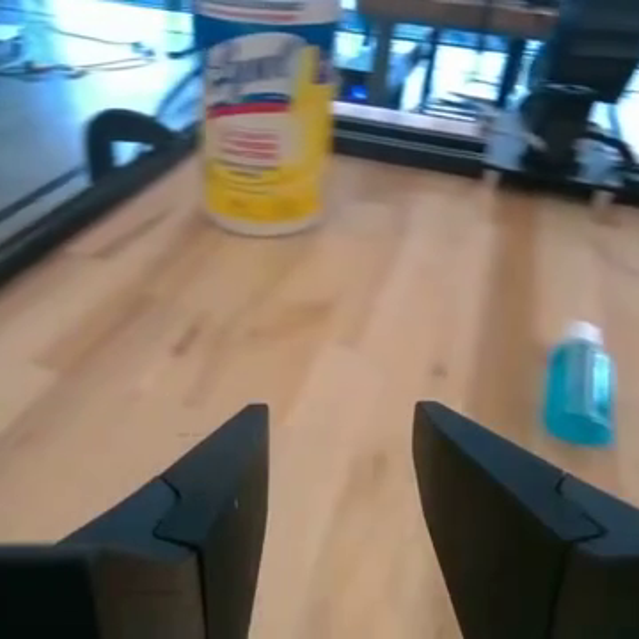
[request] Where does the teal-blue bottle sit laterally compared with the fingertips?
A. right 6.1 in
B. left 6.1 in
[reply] A
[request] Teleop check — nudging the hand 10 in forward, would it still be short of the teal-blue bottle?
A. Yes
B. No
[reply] B
